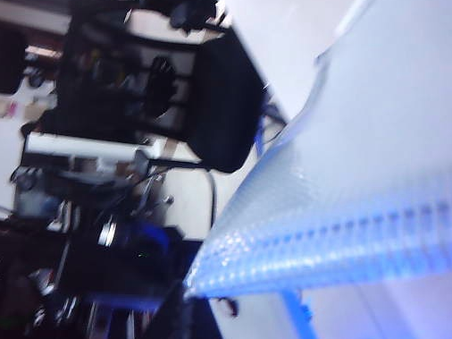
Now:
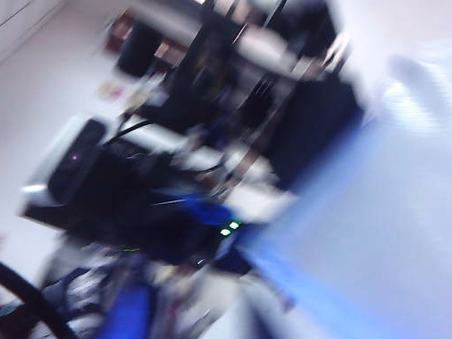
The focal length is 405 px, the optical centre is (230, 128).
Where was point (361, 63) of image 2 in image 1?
[243, 11]
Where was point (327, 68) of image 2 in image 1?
[222, 24]
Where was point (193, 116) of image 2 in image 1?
[96, 115]
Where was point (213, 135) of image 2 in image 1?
[129, 129]
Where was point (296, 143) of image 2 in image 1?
[212, 112]
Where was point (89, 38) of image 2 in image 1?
out of view
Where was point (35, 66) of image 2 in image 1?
out of view
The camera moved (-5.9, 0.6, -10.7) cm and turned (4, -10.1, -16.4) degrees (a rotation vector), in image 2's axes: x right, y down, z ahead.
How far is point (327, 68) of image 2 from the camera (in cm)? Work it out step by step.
Same point in image 1: (222, 24)
Lens distortion: small
With the camera's turn undone = (222, 24) rotated by (-4, 10.1, 16.4) degrees = (319, 64)
Shift in x = 319 − 327 = -8 px, too small to triangulate
Depth ≈ 162.5 cm
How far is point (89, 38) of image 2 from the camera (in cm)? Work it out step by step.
Same point in image 1: out of view, so can't triangulate
Depth ≈ 420.0 cm
